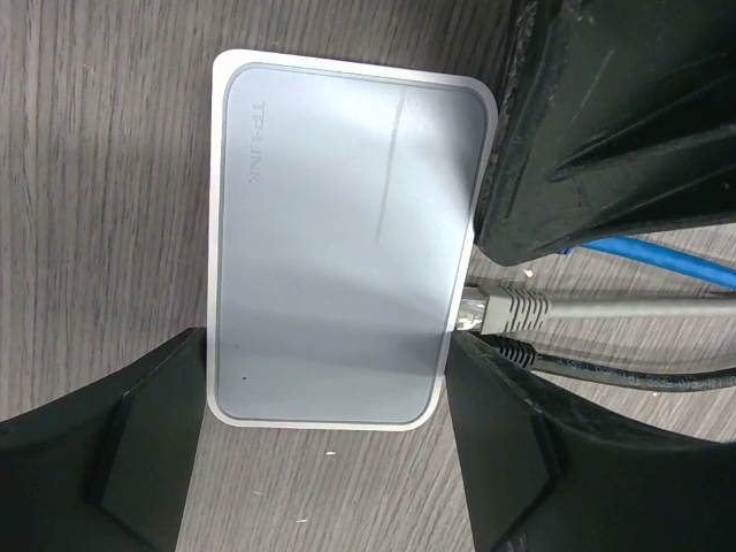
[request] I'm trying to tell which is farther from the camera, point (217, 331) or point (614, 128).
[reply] Point (217, 331)
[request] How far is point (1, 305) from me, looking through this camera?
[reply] Approximately 14.3 centimeters
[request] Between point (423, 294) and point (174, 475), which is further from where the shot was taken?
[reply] Point (423, 294)
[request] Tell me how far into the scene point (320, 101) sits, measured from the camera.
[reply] Approximately 11.5 centimeters
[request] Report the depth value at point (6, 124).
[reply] Approximately 12.5 centimeters
